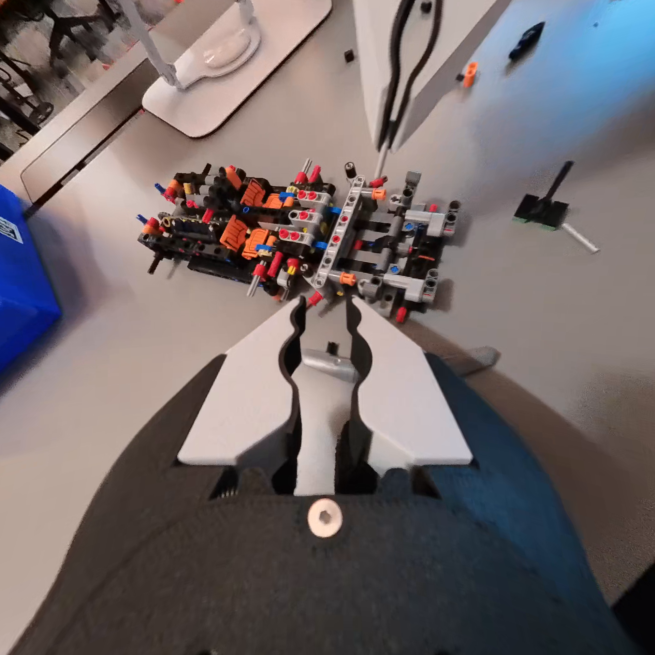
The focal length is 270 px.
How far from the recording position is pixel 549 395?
0.470ft

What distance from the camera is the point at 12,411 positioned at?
24.9 centimetres

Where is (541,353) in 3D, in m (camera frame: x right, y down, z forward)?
(0.117, 0.014, 0.150)

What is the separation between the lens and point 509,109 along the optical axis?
0.20 meters

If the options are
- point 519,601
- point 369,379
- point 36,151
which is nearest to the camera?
point 519,601

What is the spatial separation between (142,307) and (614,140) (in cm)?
36.9

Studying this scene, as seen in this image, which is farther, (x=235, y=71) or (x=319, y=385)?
(x=235, y=71)

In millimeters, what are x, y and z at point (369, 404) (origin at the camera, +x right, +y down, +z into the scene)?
(12, 21, 76)

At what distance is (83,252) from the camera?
295 mm

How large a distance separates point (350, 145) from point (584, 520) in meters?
0.29

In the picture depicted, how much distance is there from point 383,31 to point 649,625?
0.822 ft

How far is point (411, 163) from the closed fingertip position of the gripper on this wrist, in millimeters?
145

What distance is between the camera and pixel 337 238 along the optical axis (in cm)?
18.1

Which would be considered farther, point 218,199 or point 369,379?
point 218,199

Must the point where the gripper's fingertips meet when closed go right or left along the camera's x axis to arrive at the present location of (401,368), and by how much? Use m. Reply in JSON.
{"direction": "right", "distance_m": 0.024}

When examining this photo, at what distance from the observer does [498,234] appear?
7.00 inches

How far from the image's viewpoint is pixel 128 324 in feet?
0.80

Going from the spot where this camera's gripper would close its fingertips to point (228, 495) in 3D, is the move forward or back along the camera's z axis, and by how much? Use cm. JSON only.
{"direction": "back", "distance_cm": 8.9}

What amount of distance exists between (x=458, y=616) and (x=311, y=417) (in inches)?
5.46

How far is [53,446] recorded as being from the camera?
22.3cm

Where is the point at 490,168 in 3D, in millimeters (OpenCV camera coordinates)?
(115, -113, 194)

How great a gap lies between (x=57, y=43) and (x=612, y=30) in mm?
4277

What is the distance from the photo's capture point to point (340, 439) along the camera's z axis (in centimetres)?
16.5

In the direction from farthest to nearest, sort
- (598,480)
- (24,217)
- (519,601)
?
1. (24,217)
2. (598,480)
3. (519,601)

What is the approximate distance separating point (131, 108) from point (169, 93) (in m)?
0.07

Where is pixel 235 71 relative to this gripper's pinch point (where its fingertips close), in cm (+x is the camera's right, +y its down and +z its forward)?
(-10.6, -28.0, 16.6)

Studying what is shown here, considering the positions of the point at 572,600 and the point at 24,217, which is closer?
the point at 572,600
